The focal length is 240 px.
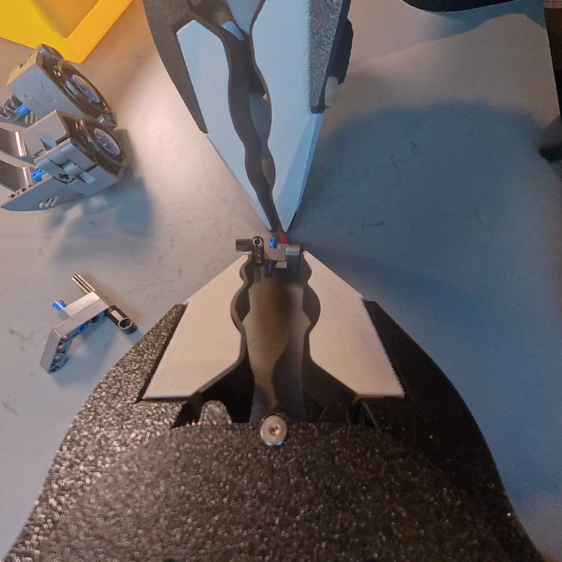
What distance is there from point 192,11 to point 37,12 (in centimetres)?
15.3

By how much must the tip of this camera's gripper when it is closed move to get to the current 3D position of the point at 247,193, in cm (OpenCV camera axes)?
(-2.0, -3.8, -1.1)

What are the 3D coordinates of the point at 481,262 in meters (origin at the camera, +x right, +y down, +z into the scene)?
(0.128, -0.012, 0.150)

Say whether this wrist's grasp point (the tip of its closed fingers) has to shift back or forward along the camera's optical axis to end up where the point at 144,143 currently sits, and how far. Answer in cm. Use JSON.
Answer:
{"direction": "forward", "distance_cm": 2.7}

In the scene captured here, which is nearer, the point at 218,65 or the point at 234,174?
the point at 218,65

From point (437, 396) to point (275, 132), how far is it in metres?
0.123

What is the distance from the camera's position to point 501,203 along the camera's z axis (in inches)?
6.25

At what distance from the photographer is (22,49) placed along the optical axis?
0.205m

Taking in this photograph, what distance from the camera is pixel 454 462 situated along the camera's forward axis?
51 mm

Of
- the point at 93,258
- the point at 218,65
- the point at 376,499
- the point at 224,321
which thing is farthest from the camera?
the point at 93,258

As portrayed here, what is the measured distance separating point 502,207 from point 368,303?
0.141m

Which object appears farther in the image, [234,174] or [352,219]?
[352,219]

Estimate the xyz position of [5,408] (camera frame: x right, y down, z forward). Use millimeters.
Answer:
(-160, 74, 137)

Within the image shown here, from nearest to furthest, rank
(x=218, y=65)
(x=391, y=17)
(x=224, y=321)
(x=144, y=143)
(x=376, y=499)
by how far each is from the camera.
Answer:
(x=376, y=499), (x=224, y=321), (x=218, y=65), (x=144, y=143), (x=391, y=17)

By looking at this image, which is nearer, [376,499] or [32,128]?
[376,499]

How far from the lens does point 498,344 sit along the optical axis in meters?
0.138

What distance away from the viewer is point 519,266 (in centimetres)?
14.8

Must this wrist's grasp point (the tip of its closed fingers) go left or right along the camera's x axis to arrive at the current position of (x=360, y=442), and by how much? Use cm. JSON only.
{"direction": "right", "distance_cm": 1.7}

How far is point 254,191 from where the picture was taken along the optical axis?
0.447 ft

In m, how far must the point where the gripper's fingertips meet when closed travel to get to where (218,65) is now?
0.100

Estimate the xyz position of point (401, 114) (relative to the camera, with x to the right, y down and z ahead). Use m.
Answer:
(0.091, -0.127, 0.179)

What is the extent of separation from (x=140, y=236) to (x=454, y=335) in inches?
8.27

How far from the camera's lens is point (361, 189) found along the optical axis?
0.165m

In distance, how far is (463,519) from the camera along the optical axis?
0.041m

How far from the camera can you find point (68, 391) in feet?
0.454

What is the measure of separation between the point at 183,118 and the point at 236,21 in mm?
88

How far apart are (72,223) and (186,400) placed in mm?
174
